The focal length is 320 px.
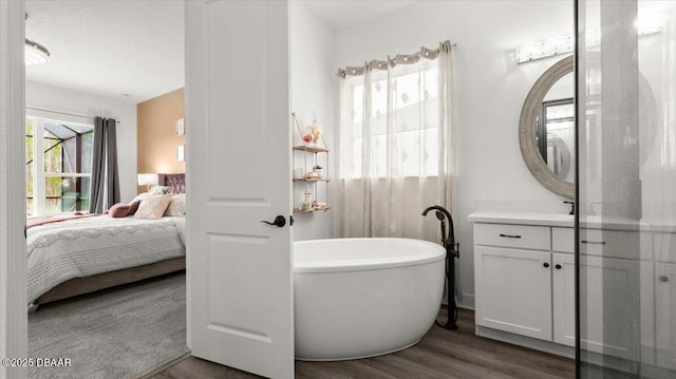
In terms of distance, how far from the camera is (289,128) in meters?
1.75

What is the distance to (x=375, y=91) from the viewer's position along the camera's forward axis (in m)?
3.29

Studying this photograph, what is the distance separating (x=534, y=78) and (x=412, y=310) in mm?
2063

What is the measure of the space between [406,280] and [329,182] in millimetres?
1786

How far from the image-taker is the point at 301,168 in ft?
10.3

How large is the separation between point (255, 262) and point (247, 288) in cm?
17

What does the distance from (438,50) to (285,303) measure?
2.55 meters

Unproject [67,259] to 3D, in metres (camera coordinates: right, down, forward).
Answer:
(-2.51, 0.65, 2.93)

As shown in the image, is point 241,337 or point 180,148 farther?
point 180,148

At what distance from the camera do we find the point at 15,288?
1087 mm

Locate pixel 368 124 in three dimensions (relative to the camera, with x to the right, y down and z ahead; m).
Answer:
(0.31, -0.68, 3.26)

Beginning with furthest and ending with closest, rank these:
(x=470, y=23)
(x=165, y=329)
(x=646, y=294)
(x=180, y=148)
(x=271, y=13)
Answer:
1. (x=180, y=148)
2. (x=470, y=23)
3. (x=165, y=329)
4. (x=271, y=13)
5. (x=646, y=294)

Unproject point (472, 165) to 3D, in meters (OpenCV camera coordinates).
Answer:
(1.20, -0.22, 2.82)

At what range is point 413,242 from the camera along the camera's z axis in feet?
8.80

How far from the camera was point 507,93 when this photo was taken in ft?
8.70

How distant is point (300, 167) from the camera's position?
318 cm

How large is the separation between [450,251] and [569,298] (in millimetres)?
792

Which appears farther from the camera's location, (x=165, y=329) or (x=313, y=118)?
(x=313, y=118)

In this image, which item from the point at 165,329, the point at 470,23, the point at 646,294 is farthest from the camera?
the point at 470,23

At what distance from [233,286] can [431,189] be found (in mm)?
1956

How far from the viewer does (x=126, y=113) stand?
20.7 ft

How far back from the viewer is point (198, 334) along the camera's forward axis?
1.99 m
